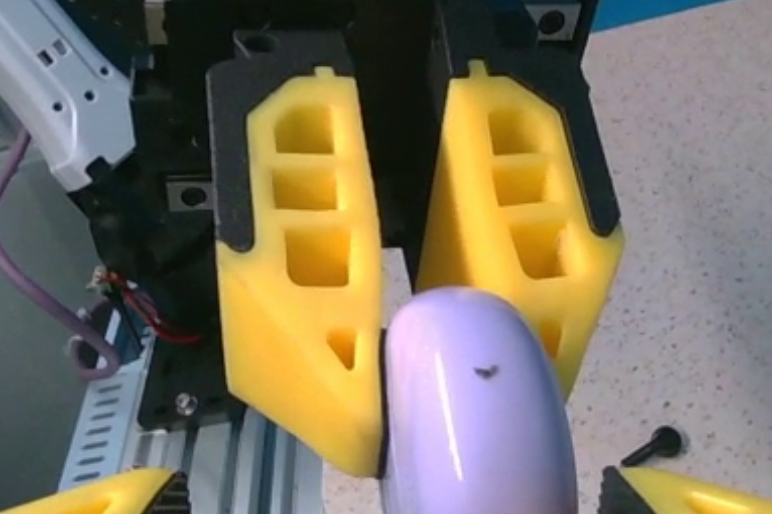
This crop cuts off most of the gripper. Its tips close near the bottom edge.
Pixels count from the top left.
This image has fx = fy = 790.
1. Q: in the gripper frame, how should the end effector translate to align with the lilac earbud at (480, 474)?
0.010 meters right; 0.008 meters up
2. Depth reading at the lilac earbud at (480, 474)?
0.087 meters
